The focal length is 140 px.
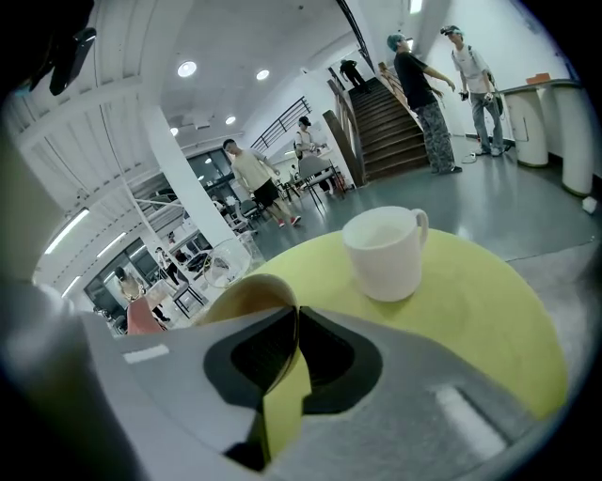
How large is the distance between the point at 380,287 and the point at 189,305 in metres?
3.46

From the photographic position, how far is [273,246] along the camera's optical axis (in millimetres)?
2037

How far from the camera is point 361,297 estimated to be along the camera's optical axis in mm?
184

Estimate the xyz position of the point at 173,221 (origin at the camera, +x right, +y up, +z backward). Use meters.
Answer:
(-2.160, 0.294, -1.993)

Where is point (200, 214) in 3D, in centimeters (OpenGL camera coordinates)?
(-107.8, 26.0, -138.6)

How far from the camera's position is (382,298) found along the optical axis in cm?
14.6

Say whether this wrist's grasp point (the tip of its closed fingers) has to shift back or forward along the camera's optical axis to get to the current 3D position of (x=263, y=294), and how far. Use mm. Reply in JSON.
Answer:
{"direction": "forward", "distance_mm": 35}

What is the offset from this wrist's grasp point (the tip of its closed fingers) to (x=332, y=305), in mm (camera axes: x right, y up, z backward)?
(58, -48, -91)

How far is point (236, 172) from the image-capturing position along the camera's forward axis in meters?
2.04

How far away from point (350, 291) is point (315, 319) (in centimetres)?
14.4

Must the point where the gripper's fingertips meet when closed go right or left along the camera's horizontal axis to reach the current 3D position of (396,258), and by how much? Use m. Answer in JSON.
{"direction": "right", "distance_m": 0.099}

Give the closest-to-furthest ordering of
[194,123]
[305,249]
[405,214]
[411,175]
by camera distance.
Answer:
[405,214] → [305,249] → [411,175] → [194,123]

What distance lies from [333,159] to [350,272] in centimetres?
247.7

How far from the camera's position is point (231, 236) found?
157.8 cm

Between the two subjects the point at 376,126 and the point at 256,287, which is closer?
the point at 256,287

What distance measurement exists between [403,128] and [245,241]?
3230 millimetres

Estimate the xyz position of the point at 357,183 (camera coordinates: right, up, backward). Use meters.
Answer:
(0.969, 0.891, -2.140)

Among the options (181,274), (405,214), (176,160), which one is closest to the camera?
(405,214)

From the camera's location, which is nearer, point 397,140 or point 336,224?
point 336,224

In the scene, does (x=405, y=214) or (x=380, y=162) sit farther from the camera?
(x=380, y=162)

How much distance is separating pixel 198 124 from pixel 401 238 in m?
7.78

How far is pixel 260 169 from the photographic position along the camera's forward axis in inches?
81.28

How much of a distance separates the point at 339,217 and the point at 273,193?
1.19 meters

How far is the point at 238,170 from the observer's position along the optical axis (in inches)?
79.68

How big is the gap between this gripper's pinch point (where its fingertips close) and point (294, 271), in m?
0.22

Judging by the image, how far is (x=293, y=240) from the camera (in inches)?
71.81

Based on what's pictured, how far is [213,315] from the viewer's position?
132 millimetres
